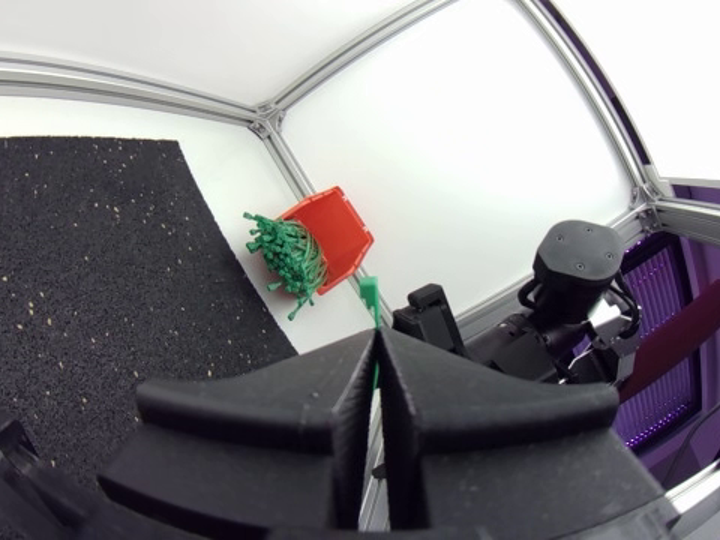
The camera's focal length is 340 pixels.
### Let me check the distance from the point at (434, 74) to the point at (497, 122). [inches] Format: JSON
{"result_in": 7}

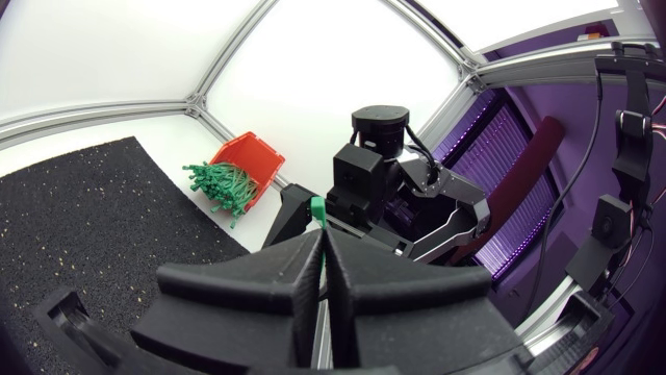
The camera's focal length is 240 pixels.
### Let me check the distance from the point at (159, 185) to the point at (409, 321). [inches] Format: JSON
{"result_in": 20}

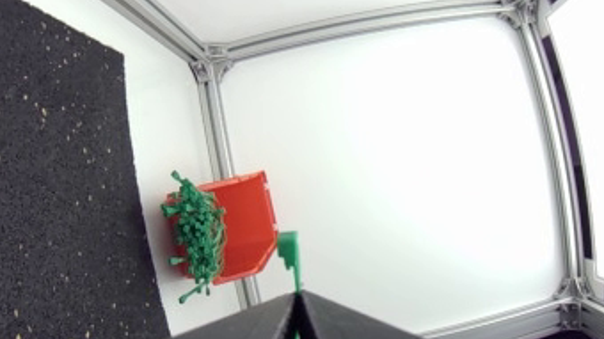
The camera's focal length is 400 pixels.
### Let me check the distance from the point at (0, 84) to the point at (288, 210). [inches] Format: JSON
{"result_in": 26}

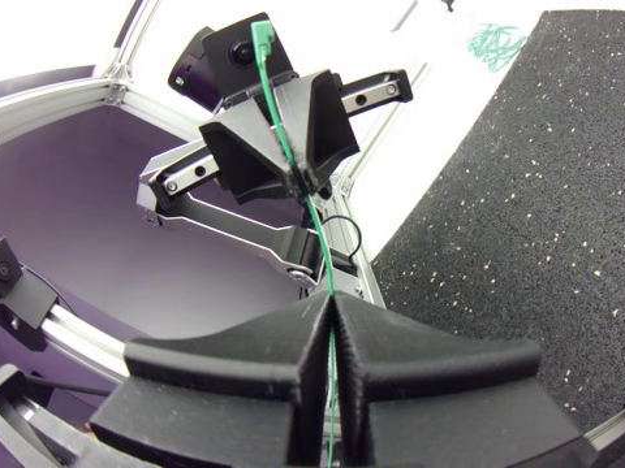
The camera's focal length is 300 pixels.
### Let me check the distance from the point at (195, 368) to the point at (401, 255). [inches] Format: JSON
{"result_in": 18}

